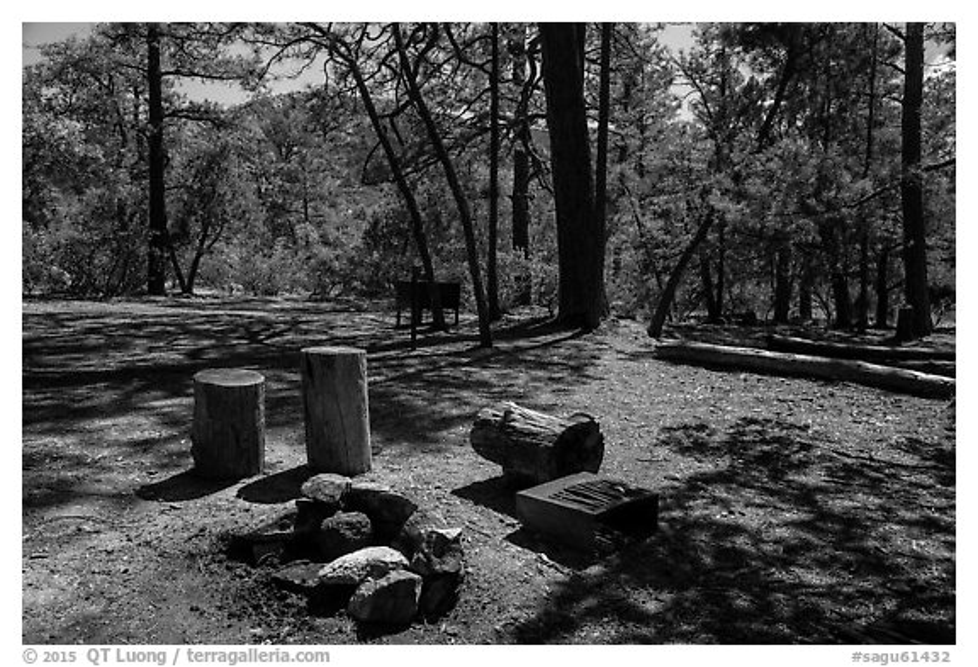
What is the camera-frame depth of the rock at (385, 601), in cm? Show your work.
Opposite edges: (349, 598), (420, 598)
Actual size across the line of sight: about 31.1 cm
Size in pixels = 420 - 349 = 71 px
Focal length: about 790 px
Distance = focal length * actual size / size in pixels = 790 * 31.1 / 71 = 346.0 cm
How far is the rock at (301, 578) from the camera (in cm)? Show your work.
Opposite edges: (272, 574), (319, 581)
Actual size across the line of sight: about 22.5 cm
Size in pixels = sqrt((319 - 272)^2 + (581 - 574)^2) = 48 px
Distance = focal length * actual size / size in pixels = 790 * 22.5 / 48 = 370.3 cm
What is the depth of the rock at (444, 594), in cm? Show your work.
Opposite edges: (437, 574), (437, 618)
Actual size across the line of sight: about 20.4 cm
Size in pixels = 618 - 574 = 44 px
Distance = focal length * actual size / size in pixels = 790 * 20.4 / 44 = 366.3 cm
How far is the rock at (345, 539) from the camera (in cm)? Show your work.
Opposite edges: (317, 535), (373, 535)
Actual size across the line of sight: about 28.7 cm
Size in pixels = 373 - 317 = 56 px
Distance = focal length * actual size / size in pixels = 790 * 28.7 / 56 = 404.9 cm
